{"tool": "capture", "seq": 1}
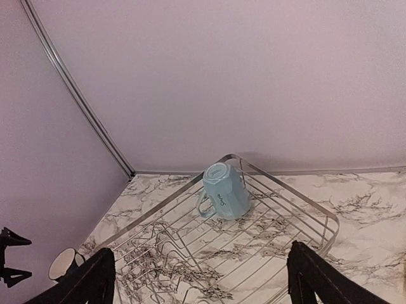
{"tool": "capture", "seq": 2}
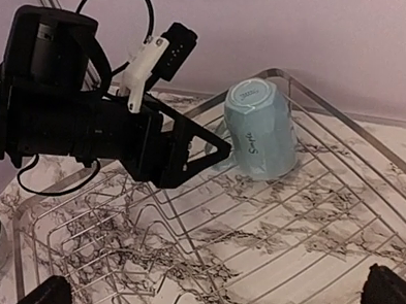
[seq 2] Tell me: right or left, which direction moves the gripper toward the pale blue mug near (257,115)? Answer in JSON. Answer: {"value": "right"}
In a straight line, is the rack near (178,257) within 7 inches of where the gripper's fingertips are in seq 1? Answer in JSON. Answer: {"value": false}
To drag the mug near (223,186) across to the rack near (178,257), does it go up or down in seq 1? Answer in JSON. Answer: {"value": "down"}
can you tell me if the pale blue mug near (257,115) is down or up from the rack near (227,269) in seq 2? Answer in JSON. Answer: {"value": "up"}
